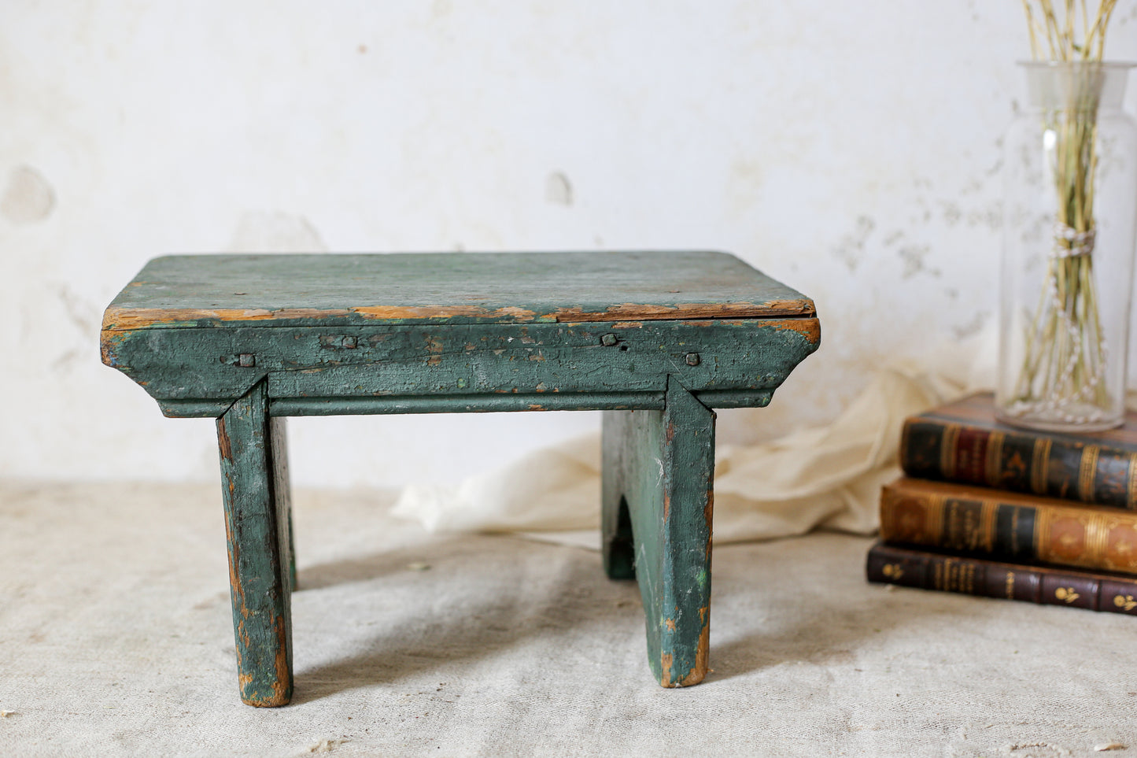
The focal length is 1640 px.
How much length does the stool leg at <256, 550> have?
14.4 cm
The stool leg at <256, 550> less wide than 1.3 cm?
no
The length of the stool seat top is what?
32.1 cm
